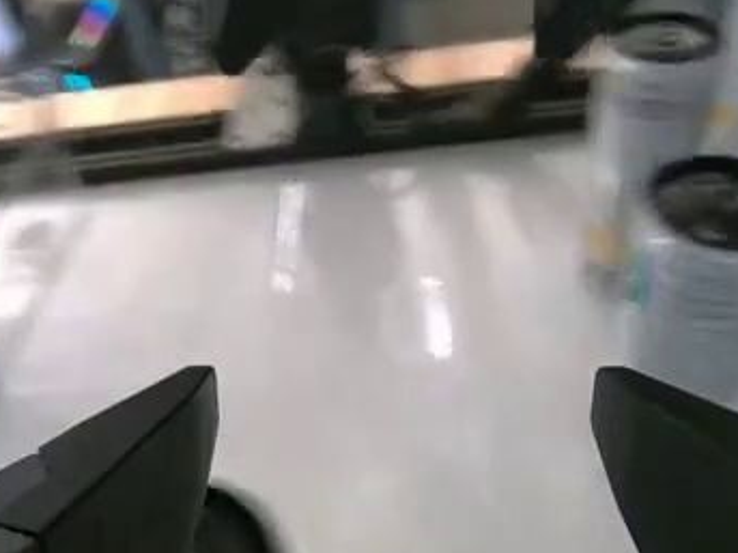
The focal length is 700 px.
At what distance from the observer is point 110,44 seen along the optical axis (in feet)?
5.700

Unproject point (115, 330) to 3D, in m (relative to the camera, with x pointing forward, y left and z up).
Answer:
(0.466, 0.171, -0.036)

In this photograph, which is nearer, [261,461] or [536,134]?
[261,461]

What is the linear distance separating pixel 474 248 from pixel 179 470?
413 mm

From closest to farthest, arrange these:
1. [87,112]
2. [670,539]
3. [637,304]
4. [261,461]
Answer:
[670,539] < [637,304] < [261,461] < [87,112]

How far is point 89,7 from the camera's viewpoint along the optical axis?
1943 mm

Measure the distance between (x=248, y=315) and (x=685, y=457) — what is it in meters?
0.397

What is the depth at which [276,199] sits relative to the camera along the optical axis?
558 mm

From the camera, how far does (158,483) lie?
0.263 ft

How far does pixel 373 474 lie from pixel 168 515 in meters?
0.292

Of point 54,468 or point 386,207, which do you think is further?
point 386,207

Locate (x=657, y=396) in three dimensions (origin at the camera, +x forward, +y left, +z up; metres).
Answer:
(0.093, -0.038, -0.016)

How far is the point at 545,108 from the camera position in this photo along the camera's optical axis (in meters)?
0.581

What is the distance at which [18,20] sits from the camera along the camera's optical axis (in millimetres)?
2371

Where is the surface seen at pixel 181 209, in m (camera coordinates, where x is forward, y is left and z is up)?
(0.560, 0.151, 0.054)

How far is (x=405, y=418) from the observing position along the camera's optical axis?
0.388 m

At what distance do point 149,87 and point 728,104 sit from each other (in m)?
0.563

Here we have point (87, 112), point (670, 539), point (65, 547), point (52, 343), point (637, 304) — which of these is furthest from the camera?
point (87, 112)

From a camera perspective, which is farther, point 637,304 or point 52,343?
point 52,343

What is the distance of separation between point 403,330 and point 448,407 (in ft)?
0.216

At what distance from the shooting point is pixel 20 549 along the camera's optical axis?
0.054 m

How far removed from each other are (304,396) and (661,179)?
0.232 m

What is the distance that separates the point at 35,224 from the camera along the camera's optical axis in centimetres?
56.6
